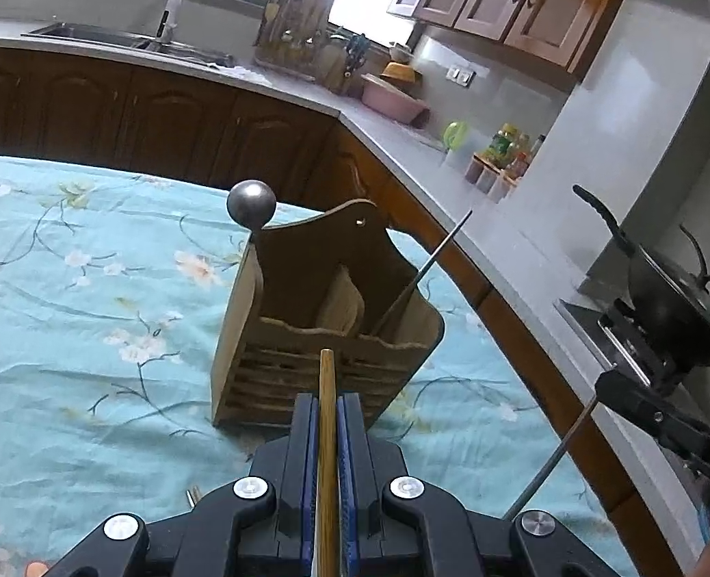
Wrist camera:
Looking at this photo, what's the depth of the spot at pixel x=395, y=336?

About 35.1cm.

The spot at pixel x=395, y=336 is how far from the spot at pixel x=644, y=300?

About 65.1cm.

Tell me how far into the scene the spot at pixel x=279, y=198 sits, measured from the camera.

About 155.4cm.

How far is the spot at pixel x=128, y=209 from where the picture was taken?

About 47.5cm.

The spot at pixel x=306, y=336 further away than the spot at pixel x=528, y=241? True or false?

False.

